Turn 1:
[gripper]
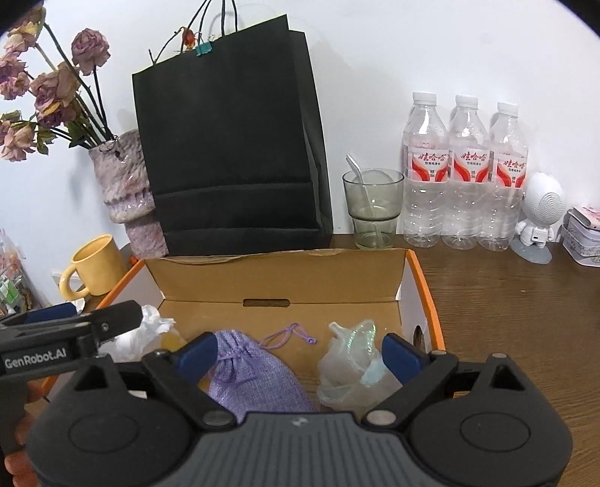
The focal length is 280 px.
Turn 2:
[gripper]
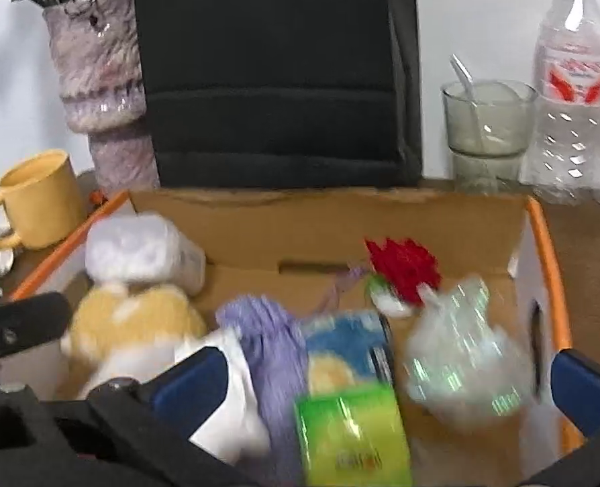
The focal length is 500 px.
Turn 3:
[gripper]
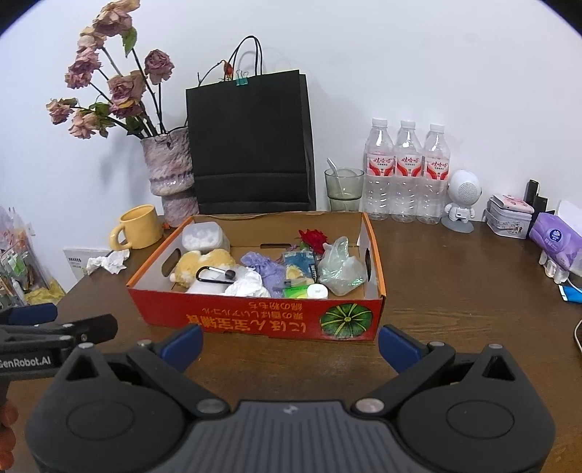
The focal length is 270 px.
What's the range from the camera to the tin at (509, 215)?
18.4 inches
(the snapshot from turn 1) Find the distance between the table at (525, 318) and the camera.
9.6 inches
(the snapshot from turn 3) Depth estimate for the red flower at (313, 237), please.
17.5 inches
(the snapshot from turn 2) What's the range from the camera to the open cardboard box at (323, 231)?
14.8 inches
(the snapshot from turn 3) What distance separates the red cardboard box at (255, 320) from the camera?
12.2 inches
